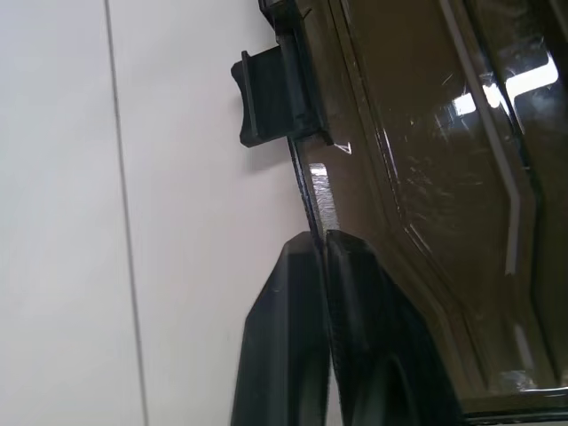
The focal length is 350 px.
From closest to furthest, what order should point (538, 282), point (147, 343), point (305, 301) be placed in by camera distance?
point (305, 301), point (538, 282), point (147, 343)

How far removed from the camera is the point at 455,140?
0.352 ft

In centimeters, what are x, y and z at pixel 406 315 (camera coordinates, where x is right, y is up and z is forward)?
(2.3, -1.9, 6.5)

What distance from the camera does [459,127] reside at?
4.25 inches

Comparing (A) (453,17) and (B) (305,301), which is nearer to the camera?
(B) (305,301)

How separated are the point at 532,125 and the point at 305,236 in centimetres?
7.5

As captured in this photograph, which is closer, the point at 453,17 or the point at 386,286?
the point at 386,286

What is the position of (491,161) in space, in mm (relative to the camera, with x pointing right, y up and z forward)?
(62, 16, 103)

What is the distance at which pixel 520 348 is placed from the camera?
9.4cm

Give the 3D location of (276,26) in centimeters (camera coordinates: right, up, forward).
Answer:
(-0.2, 6.1, 11.3)

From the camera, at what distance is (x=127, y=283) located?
0.140 m

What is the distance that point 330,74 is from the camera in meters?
0.120

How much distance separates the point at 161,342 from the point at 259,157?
7.7 cm

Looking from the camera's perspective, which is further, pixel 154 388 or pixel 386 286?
pixel 154 388

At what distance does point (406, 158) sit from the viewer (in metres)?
0.110

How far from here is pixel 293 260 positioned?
7.8 centimetres

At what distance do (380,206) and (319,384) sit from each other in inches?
2.37

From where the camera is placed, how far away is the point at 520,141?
0.333 ft

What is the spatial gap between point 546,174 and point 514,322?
1.68 inches

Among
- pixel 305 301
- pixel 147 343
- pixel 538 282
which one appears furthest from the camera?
pixel 147 343

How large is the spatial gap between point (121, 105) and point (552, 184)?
0.160m

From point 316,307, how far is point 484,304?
0.058 metres

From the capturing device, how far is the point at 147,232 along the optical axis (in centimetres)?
13.7
